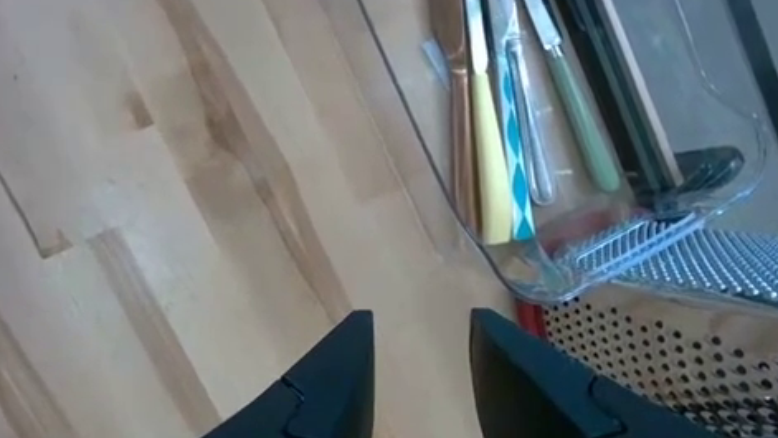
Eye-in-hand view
[request] Direction in the image for moving the utensil @ column 494, row 197 to the thin knife @ column 578, row 114? Choose up or down.
A. down B. up
[reply] B.
[request] Is the gripper to the left or right of the thin knife @ column 578, row 114 in the image?
A. left B. right
[reply] A.
[request] Considering only the image, should the utensil @ column 494, row 197 be slid left or right to align with the gripper?
A. right B. left
[reply] B.
